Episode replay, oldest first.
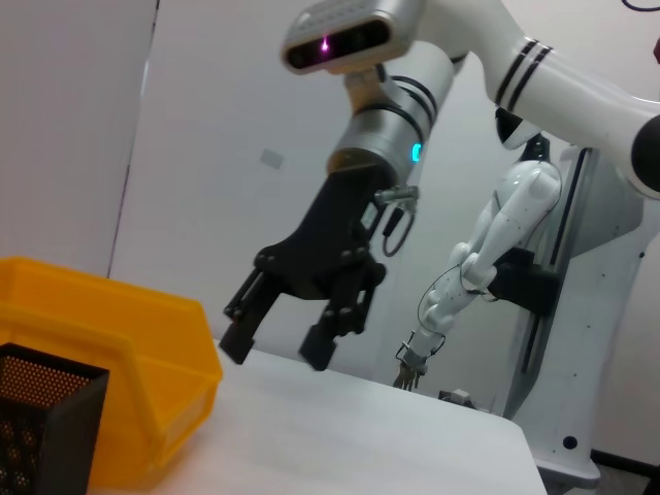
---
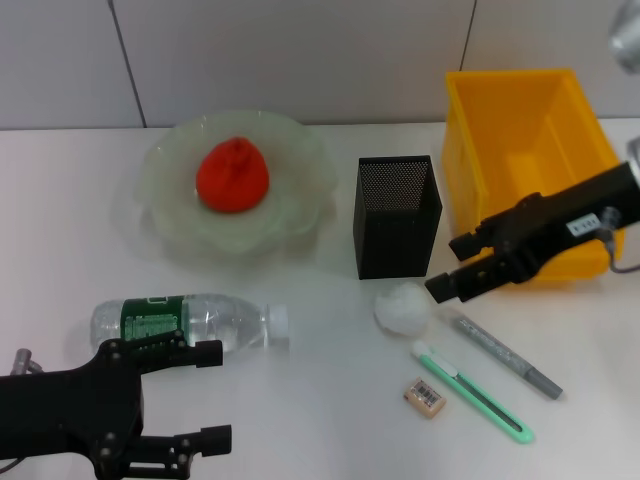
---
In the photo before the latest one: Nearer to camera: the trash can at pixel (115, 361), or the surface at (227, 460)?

The trash can at pixel (115, 361)

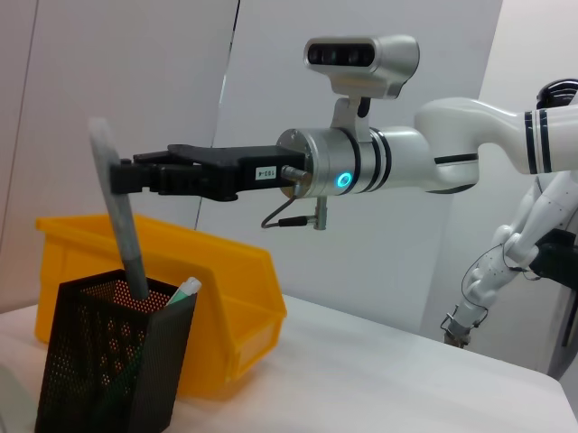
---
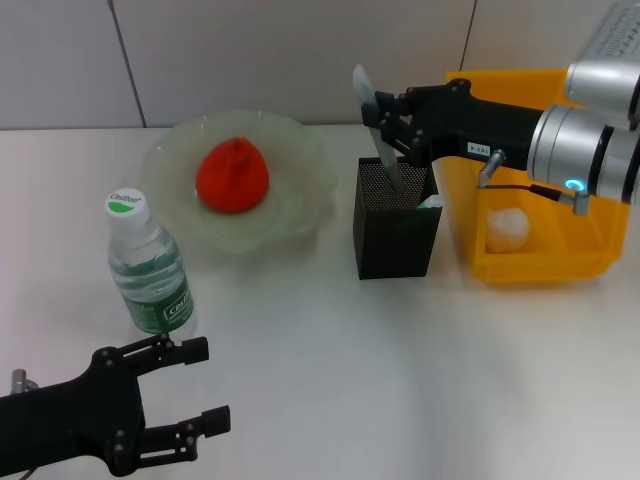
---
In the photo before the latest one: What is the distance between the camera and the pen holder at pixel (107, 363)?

~367 mm

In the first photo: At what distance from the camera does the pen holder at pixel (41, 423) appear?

~329 mm

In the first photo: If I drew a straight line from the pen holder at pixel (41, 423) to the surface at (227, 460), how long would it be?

~245 mm

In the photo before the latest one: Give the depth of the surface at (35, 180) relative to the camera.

~589 mm

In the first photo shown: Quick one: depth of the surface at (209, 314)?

~891 mm

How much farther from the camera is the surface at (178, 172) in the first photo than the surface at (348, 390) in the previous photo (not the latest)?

297 mm

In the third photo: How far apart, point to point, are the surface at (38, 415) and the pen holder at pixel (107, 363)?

~71 mm

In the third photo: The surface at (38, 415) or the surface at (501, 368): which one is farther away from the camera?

The surface at (501, 368)

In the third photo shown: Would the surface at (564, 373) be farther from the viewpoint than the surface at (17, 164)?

Yes

